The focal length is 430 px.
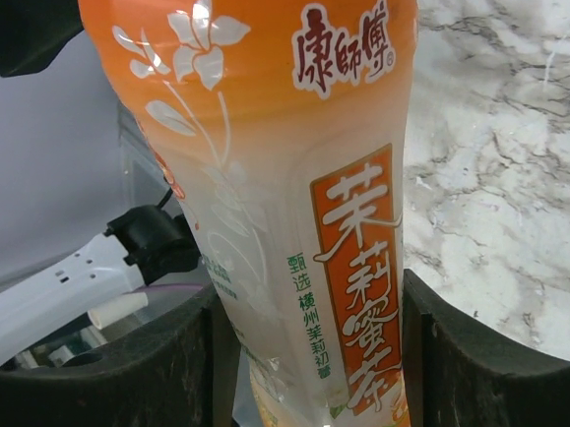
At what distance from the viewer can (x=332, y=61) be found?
0.063 metres

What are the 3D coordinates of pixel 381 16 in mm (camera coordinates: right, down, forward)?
(15, -30, 63)

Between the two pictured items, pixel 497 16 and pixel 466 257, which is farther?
pixel 466 257

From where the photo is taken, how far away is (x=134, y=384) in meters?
0.063

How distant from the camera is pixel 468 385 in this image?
64 mm

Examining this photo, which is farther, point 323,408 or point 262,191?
point 323,408

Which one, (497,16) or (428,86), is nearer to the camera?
(497,16)

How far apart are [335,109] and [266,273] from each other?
35mm

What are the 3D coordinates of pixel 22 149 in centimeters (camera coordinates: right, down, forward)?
(-38.9, -9.6, 69.1)

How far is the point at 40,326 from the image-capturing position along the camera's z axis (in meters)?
0.469

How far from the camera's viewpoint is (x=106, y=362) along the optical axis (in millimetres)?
72

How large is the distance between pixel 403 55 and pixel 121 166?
81.7 centimetres

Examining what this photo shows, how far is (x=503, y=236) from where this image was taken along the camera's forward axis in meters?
0.325

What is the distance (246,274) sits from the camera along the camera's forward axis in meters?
0.088

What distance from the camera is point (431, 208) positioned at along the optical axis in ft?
1.203

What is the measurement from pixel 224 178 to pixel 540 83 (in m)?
0.281

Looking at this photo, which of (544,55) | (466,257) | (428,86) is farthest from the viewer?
(466,257)

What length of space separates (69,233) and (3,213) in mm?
121

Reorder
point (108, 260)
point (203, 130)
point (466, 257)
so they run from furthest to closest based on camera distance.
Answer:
point (108, 260) > point (466, 257) > point (203, 130)

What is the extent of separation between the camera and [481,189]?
32.6 centimetres

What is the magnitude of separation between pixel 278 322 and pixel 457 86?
28.5 centimetres

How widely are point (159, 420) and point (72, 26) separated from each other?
0.610 feet

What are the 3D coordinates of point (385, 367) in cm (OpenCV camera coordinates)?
(2.7, 4.2, 11.3)
